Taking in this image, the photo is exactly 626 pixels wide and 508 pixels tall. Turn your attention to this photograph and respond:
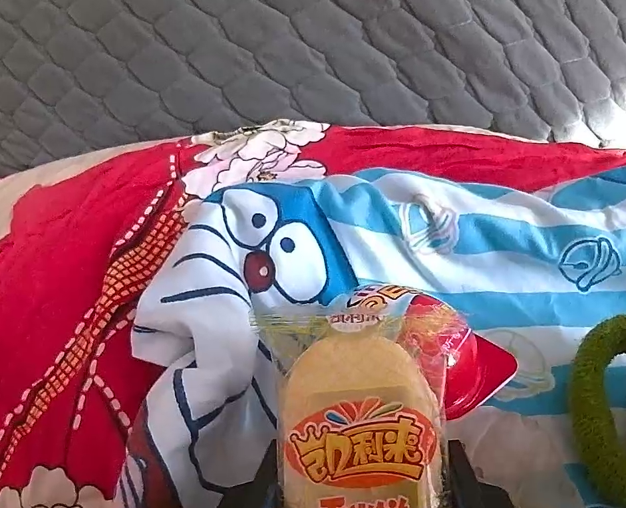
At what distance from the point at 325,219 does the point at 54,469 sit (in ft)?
0.521

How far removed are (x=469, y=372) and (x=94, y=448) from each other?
5.79 inches

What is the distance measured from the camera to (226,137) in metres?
0.306

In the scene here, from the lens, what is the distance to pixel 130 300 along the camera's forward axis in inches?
7.24

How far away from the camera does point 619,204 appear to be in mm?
168

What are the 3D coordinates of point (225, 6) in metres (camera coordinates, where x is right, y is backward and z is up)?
(-0.086, -0.323, 0.230)

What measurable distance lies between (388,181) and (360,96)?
21.8 centimetres

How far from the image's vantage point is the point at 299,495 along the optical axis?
3.22 inches

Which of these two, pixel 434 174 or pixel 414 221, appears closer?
pixel 414 221

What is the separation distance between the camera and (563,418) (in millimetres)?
129

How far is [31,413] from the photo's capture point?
149 mm

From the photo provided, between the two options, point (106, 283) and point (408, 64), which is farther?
point (408, 64)

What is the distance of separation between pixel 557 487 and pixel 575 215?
123mm

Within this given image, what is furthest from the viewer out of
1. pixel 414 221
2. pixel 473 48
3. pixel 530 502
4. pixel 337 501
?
pixel 473 48

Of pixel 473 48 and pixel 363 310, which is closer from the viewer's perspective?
pixel 363 310

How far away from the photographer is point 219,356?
0.398ft

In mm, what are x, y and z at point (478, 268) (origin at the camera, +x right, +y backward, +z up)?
(75, -179, -5)

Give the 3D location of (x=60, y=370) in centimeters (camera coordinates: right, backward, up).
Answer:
(-12.4, -16.8, -4.8)

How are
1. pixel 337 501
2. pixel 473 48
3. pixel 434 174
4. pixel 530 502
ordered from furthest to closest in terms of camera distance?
1. pixel 473 48
2. pixel 434 174
3. pixel 530 502
4. pixel 337 501

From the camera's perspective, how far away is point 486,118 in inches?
14.34

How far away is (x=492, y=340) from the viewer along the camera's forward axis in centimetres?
16.4

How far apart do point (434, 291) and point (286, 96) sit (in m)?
0.264

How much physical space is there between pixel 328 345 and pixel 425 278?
0.299 ft
